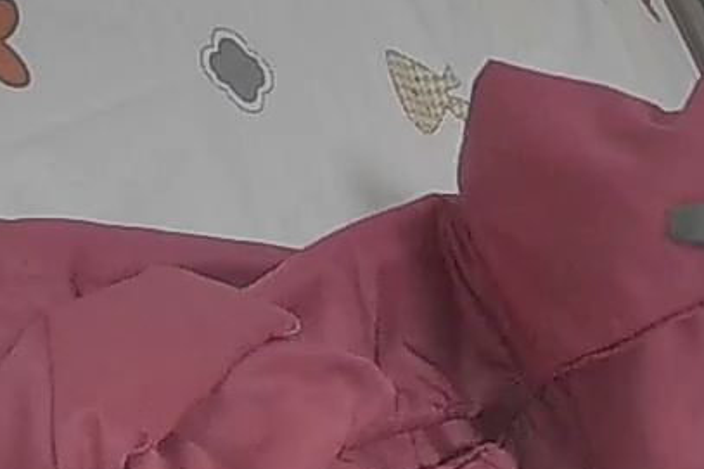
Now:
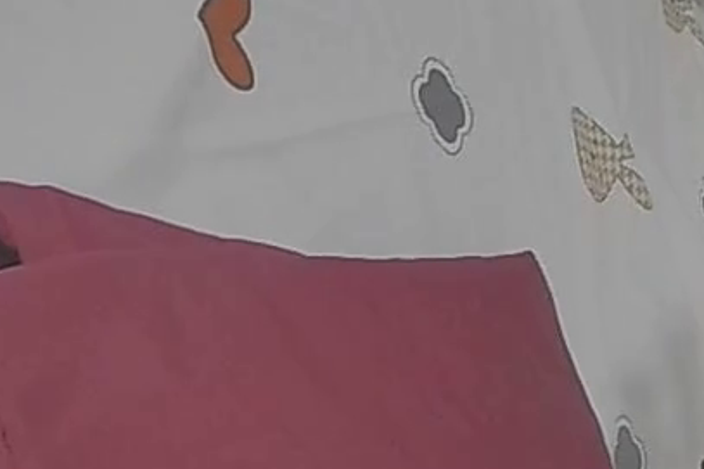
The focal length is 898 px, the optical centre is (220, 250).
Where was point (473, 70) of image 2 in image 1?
[267, 33]
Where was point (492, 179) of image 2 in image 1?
[301, 128]
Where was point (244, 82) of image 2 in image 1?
[19, 81]
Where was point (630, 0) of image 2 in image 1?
out of view
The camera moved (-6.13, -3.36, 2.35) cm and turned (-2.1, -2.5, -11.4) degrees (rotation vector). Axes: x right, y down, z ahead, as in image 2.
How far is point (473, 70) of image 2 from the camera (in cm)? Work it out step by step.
In image 1: (267, 33)
Lens distortion: too large to triangulate
Depth ≈ 46.5 cm
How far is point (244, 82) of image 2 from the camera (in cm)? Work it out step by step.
In image 1: (19, 81)
Lens distortion: small
With the camera's turn undone = (19, 81) rotated by (2.1, 2.5, 11.4) degrees = (99, 16)
Parallax in x = 99 − 244 = -145 px
Pixels from centre = 99 − 220 = -121 px
Depth = (focal length × move right − pixels from centre × move ahead) / parallax = (898 × (-6.13) − (-121) × 2.35) / (-145) = (-5504.74 − (-284.35)) / (-145) = -5220.39 / (-145) = 36.0 cm
